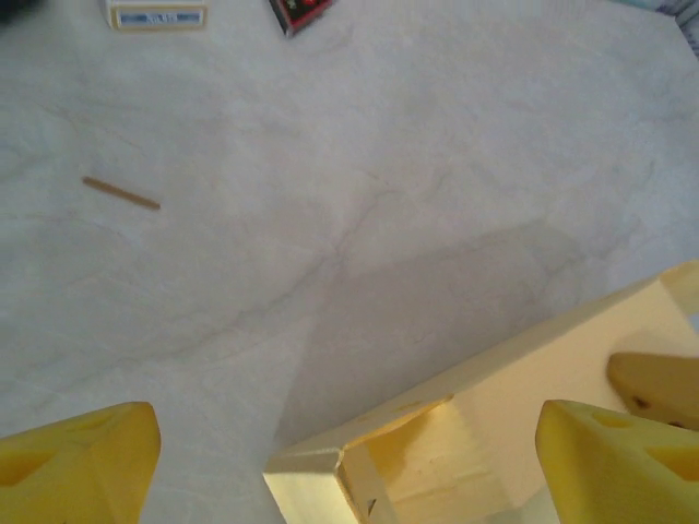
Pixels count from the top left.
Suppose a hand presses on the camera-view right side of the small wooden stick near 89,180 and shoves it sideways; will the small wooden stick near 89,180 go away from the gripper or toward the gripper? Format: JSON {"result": "away from the gripper"}
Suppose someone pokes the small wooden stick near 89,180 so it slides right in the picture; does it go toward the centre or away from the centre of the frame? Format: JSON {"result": "toward the centre"}
